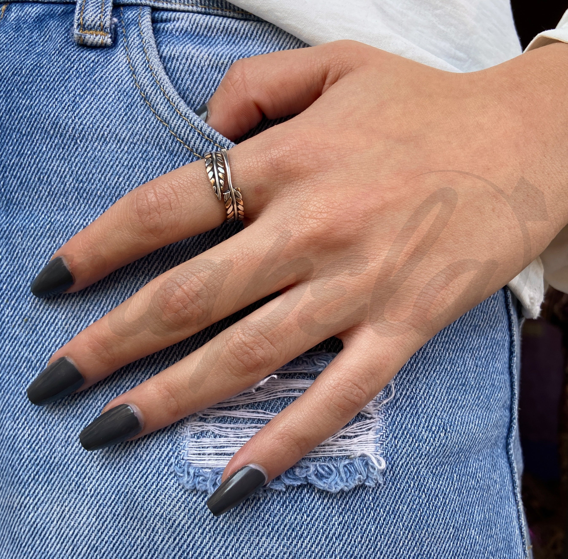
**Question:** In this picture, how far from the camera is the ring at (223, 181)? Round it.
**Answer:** 20 cm

